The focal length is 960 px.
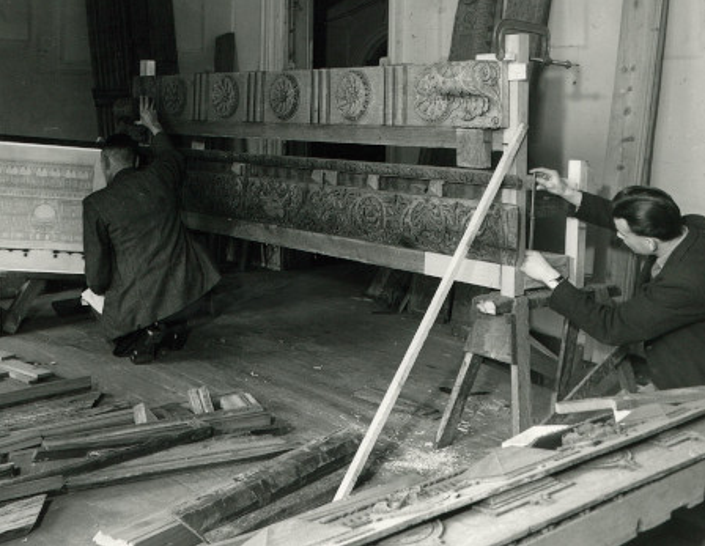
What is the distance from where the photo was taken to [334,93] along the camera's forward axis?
5.67 meters

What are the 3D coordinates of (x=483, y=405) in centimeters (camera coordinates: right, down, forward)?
(73, 74, 537)

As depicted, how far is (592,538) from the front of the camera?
3.01 meters

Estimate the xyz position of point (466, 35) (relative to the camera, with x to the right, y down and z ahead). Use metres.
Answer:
(0.85, -1.77, 7.25)

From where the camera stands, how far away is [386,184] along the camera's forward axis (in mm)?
5506

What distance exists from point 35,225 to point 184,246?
48.6 inches

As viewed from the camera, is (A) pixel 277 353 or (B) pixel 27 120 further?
(B) pixel 27 120

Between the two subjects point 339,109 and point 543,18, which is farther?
point 543,18

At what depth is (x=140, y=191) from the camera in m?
6.07

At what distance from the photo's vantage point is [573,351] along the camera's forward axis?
497cm

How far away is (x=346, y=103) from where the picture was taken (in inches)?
220

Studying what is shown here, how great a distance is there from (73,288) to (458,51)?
3.96 meters

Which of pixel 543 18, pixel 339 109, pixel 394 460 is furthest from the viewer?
pixel 543 18

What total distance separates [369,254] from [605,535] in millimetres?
2686

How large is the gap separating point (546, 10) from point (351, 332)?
262cm

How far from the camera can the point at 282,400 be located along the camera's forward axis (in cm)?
538

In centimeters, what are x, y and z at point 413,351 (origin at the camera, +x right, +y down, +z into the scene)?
(26, 34, 411)

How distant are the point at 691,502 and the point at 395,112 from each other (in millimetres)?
2703

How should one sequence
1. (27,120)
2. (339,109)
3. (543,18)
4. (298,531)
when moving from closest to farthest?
(298,531)
(339,109)
(543,18)
(27,120)

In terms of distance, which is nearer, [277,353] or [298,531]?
[298,531]

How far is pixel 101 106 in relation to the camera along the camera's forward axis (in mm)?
9119

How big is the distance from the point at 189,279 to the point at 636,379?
282cm

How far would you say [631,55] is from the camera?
5.93m
